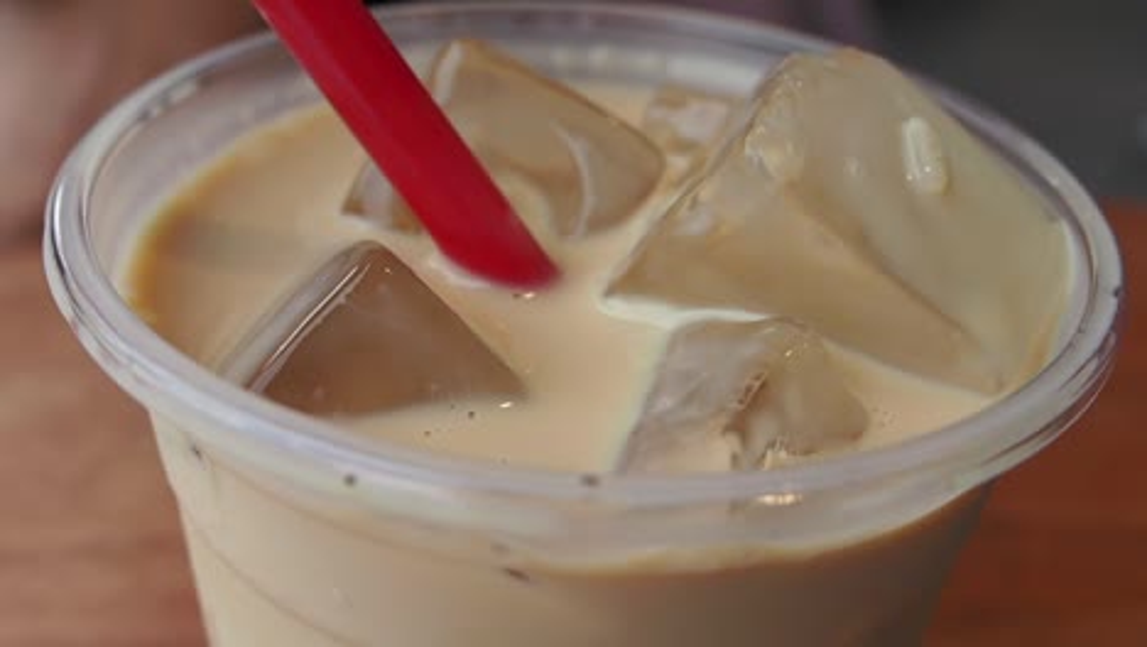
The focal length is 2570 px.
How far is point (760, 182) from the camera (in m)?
0.22
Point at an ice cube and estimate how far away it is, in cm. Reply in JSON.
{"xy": [866, 231], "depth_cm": 21.9}
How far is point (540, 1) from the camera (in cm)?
27.1
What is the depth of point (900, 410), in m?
0.21
